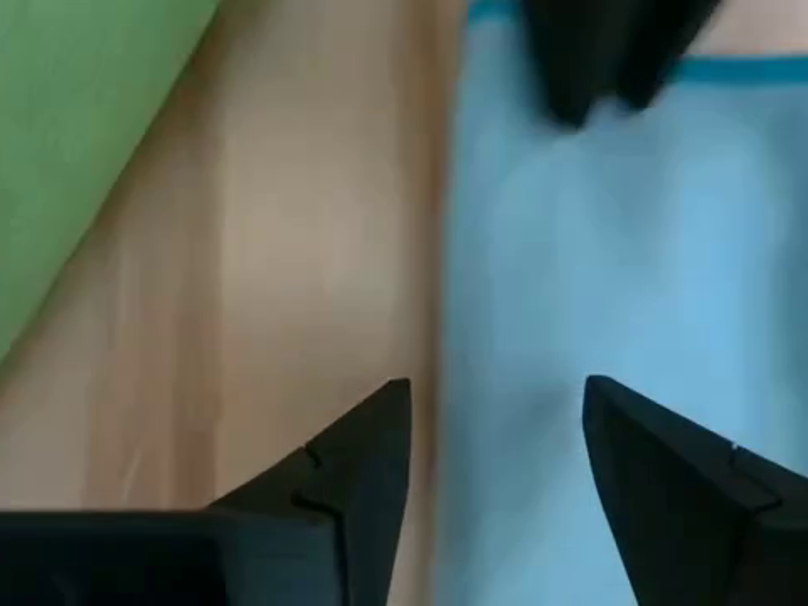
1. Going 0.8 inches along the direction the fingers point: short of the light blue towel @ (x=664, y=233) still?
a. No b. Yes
b
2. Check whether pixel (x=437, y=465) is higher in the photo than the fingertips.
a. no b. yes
a
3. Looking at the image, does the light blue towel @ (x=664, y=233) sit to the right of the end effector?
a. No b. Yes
b
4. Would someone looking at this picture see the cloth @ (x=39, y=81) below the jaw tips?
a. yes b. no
b
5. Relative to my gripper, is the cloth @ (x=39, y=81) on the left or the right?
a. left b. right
a
